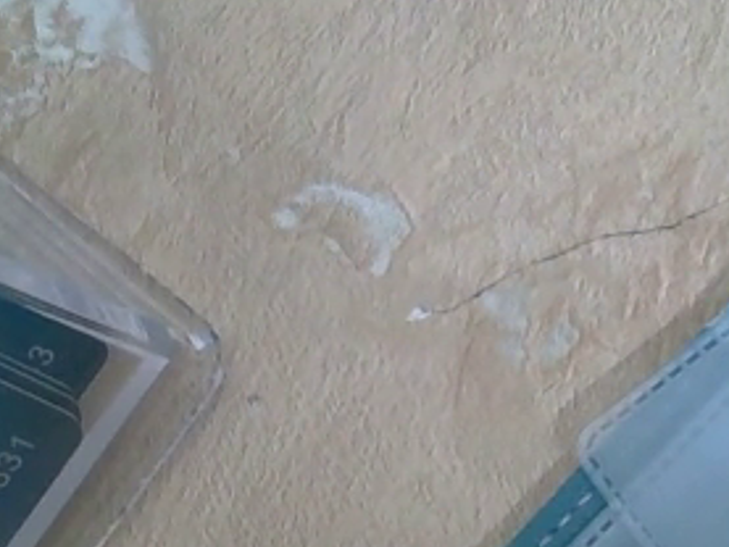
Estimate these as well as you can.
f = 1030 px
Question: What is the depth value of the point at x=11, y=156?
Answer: 4.9 in

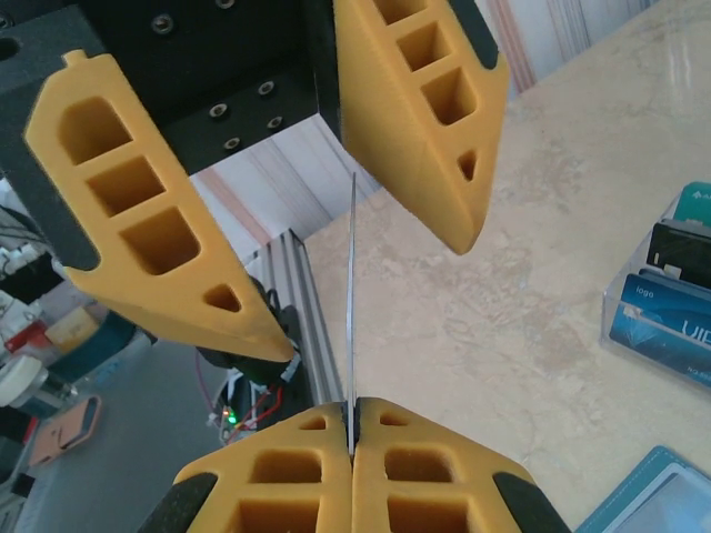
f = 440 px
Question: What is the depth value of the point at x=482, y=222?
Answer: 3.7 in

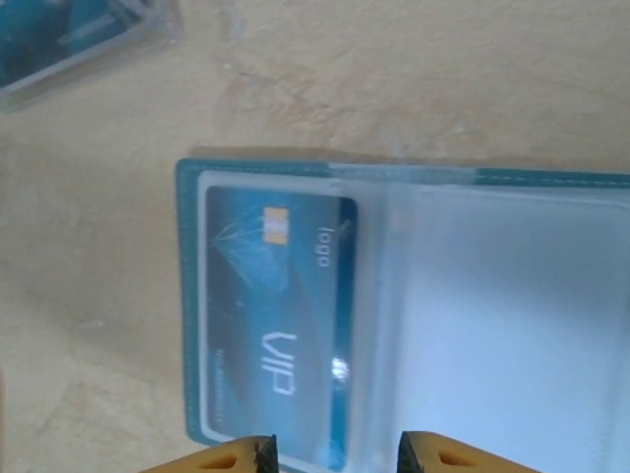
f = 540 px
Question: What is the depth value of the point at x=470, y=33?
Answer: 5.5 in

